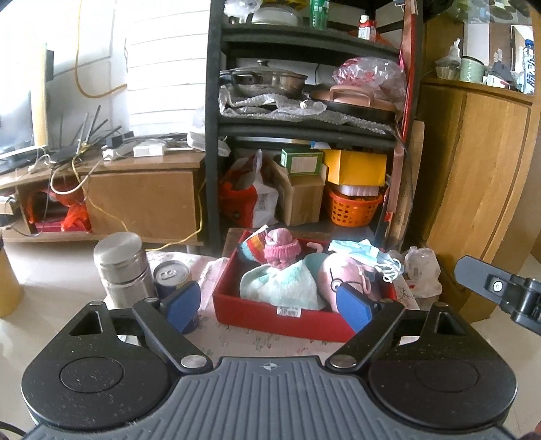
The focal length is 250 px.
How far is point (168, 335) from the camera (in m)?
0.070
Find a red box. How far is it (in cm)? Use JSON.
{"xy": [233, 310], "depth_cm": 35.7}
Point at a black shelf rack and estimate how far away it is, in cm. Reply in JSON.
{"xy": [265, 42], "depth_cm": 50.8}
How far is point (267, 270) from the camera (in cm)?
40.5
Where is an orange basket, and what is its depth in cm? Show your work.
Position in the image: (348, 211)
Edges: (325, 205), (375, 212)
Span in pixels = √((375 - 325)² + (212 - 205)²) = 50 px
Real span ≈ 18.7 cm
Distance from the camera = focal length · real span / span in pixels = 250 · 18.7 / 50 = 93.5 cm
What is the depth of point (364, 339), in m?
0.069
